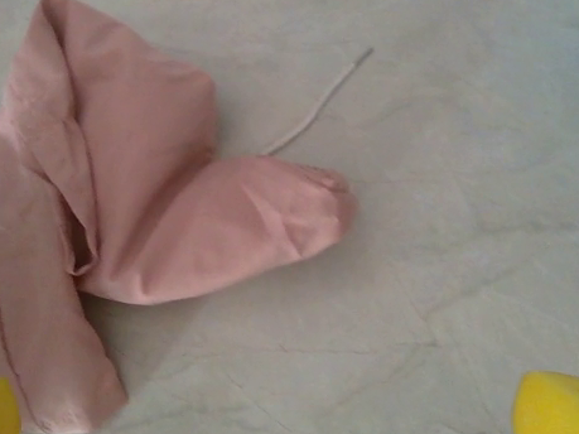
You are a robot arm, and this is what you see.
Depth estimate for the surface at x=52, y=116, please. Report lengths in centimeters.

about 34.5 cm

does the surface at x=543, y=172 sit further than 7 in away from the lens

yep

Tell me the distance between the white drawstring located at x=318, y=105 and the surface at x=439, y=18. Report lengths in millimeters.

about 115 mm

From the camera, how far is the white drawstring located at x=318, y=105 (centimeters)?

about 39.7 cm

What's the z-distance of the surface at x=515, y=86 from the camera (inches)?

about 14.0 in

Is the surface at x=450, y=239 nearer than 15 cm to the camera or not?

nope

